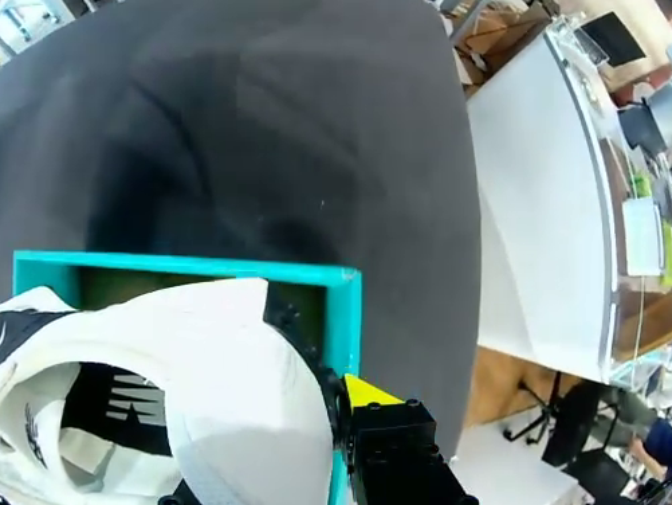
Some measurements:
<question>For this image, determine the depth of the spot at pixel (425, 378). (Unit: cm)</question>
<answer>36.8 cm or so.</answer>
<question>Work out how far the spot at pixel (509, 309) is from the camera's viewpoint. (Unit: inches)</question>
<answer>Roughly 34.4 in from the viewpoint.</answer>
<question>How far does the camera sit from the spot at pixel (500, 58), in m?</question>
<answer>Looks like 1.258 m.</answer>
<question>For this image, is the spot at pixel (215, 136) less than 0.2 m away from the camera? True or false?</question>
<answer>False</answer>
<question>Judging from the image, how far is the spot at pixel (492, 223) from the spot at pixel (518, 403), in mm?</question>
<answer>I get 1122 mm.</answer>
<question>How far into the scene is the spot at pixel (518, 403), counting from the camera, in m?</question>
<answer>Its depth is about 1.243 m.</answer>
